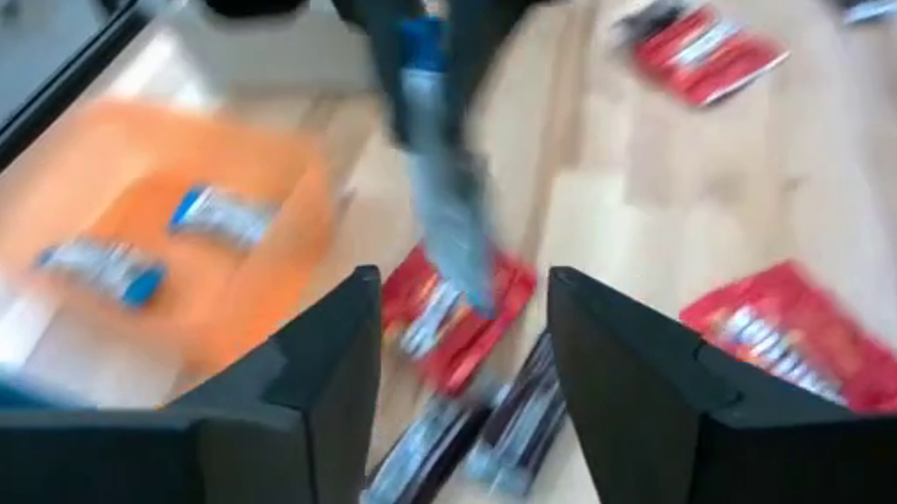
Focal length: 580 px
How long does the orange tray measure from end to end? Estimated 19.1 centimetres.
